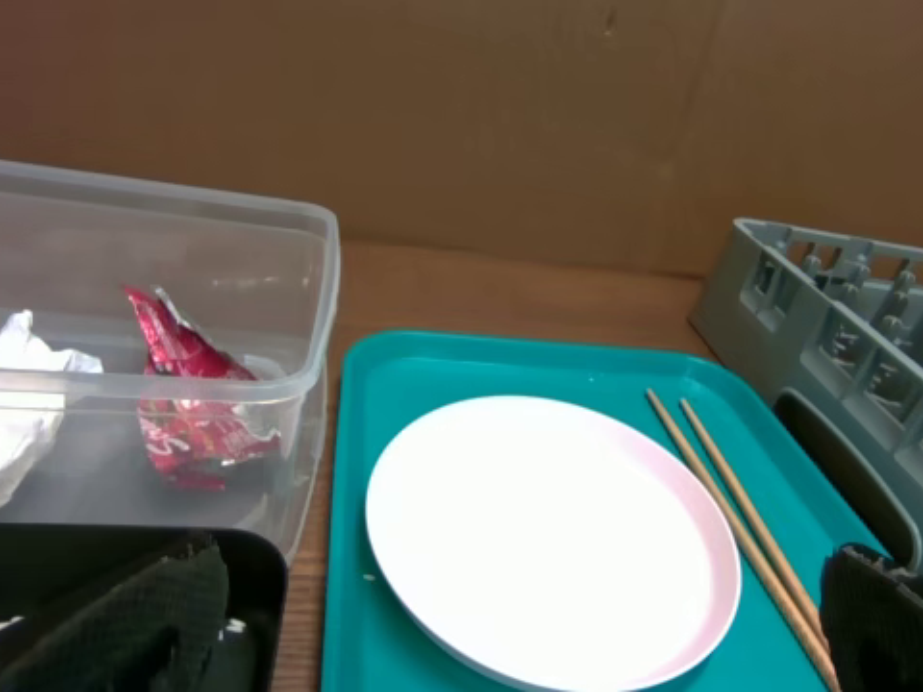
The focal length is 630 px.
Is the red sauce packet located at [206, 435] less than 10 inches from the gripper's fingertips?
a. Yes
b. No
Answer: a.
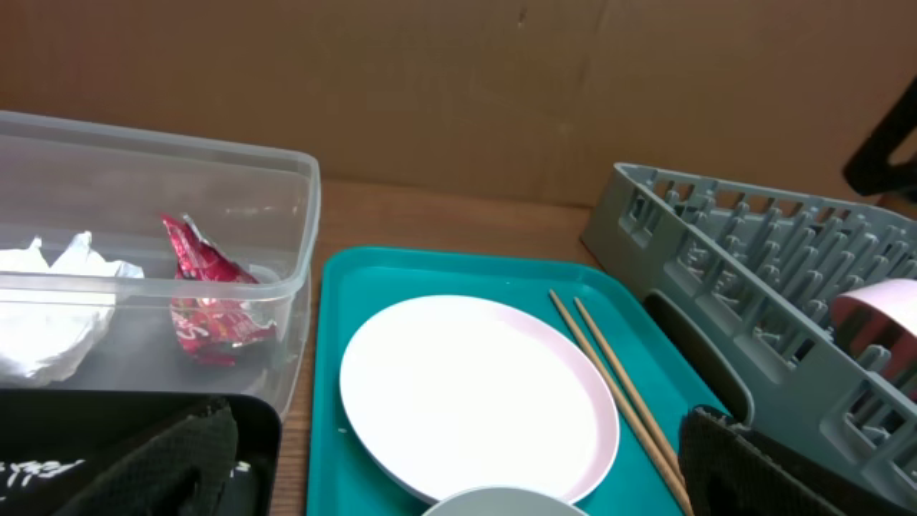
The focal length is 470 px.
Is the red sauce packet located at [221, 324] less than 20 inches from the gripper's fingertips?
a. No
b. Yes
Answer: b.
